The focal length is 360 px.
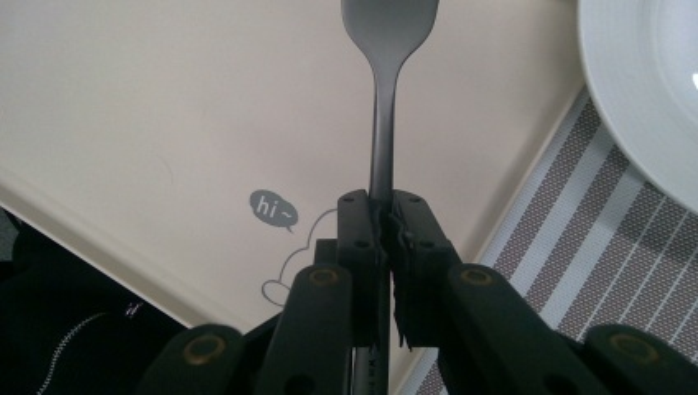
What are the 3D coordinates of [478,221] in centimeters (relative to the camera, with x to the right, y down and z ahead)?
(7.3, 1.4, 20.0)

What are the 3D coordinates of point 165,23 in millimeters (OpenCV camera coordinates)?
(-117, -111, 228)

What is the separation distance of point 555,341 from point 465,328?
14 mm

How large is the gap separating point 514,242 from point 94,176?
0.883 feet

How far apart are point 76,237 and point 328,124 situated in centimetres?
18.2

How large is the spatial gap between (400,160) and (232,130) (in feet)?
0.34

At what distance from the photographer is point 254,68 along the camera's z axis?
0.22m

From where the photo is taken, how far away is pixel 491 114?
197 millimetres

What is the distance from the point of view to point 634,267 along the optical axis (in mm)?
190

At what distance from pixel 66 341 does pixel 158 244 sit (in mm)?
129

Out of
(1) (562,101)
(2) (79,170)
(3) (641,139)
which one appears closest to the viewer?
(3) (641,139)

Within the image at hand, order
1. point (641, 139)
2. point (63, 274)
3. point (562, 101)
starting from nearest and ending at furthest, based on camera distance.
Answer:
point (641, 139) → point (562, 101) → point (63, 274)

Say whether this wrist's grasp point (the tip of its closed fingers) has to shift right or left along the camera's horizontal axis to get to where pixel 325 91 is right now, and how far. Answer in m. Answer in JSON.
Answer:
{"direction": "left", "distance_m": 0.023}

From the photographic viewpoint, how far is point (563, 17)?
0.19 meters

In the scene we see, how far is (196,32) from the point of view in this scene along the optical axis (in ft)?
0.74

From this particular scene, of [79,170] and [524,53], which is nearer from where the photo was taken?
[524,53]

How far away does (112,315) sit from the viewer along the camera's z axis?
0.28 m

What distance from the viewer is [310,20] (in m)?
0.21

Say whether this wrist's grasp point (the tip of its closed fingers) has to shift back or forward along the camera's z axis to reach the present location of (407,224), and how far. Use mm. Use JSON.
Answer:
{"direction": "back", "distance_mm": 25}

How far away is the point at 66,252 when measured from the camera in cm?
30.2

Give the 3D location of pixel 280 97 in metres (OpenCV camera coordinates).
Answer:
(-0.041, -0.060, 0.217)

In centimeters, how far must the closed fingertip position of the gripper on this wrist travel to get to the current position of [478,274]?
4.5

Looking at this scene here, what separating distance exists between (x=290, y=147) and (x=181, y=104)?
0.08 metres

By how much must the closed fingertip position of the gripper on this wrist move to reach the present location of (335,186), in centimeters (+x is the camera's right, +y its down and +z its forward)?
(-1.7, -1.3, 10.0)

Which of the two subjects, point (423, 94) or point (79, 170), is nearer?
point (423, 94)

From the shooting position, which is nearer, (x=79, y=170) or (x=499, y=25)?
(x=499, y=25)

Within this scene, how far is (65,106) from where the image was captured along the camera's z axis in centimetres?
24.2
